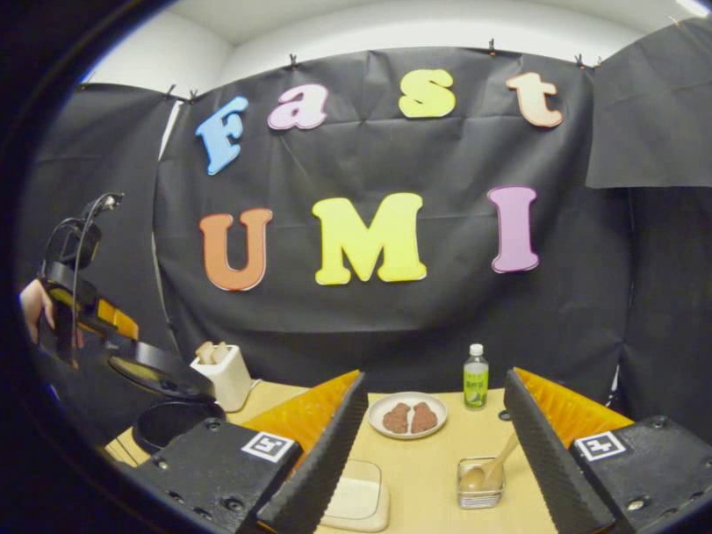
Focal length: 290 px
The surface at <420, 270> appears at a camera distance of 860 mm.
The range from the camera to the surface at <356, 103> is 862 mm.
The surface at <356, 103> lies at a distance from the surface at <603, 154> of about 900 mm.
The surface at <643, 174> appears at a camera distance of 439 mm.
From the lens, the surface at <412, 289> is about 865 mm away.
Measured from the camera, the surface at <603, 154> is 598 mm away.
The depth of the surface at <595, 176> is 633 mm.
